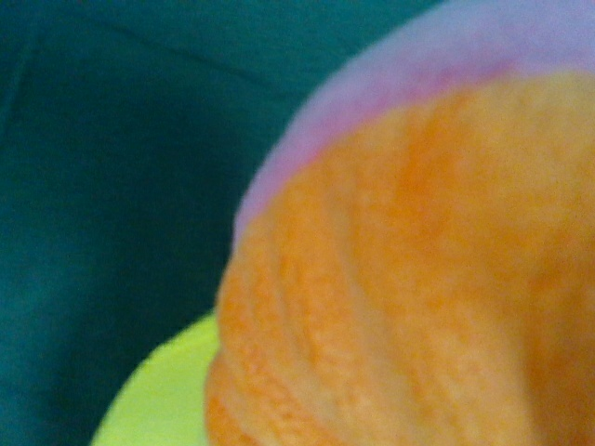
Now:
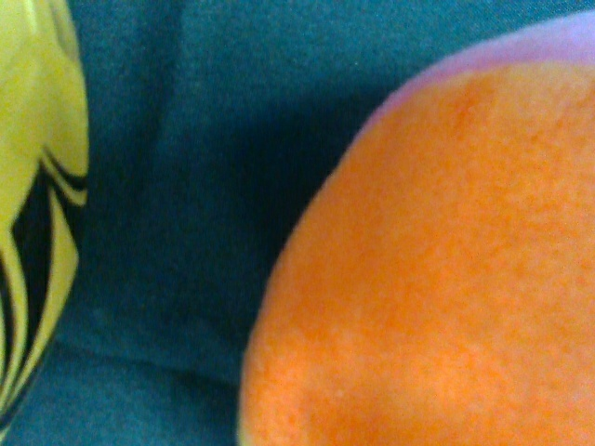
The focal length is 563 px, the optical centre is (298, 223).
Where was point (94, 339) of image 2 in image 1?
out of view
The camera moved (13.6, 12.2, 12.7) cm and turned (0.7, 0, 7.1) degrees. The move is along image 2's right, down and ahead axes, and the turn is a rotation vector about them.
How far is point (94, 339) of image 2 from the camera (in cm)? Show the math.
In image 1: out of view, so can't triangulate
Depth ~ 13.9 cm
